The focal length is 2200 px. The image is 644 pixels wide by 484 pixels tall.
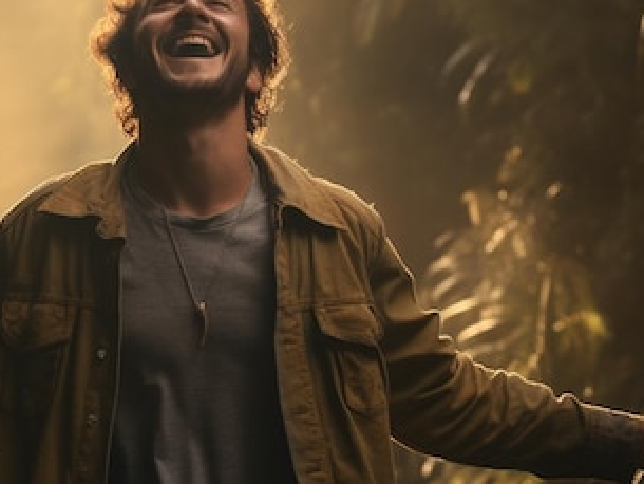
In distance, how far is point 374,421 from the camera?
4.17m

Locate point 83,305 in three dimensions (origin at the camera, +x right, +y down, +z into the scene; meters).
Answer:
(-0.45, 0.12, 4.13)

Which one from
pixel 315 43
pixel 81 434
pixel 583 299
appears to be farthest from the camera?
pixel 315 43

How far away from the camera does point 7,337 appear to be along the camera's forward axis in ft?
13.6

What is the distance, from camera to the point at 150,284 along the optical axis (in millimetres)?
4133

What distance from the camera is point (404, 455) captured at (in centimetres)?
1939

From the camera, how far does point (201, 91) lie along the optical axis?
4280mm

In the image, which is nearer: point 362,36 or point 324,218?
point 324,218

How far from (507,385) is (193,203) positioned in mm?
743

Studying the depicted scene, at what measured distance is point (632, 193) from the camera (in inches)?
524

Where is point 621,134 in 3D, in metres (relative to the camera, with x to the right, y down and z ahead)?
(1.83, -0.66, 13.57)

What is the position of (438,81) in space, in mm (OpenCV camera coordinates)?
(913, -1263, 17384)

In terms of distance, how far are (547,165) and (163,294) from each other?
1035 cm

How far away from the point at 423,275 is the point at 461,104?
195 inches

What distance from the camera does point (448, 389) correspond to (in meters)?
4.42

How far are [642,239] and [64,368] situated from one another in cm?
948

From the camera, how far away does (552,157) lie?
46.6 ft

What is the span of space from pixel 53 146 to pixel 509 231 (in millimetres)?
64511

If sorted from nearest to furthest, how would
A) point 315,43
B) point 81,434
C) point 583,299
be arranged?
1. point 81,434
2. point 583,299
3. point 315,43

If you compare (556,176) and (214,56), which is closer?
(214,56)

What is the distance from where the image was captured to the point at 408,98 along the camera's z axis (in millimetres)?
18283

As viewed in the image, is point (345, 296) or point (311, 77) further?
point (311, 77)

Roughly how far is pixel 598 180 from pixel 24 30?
2291 inches
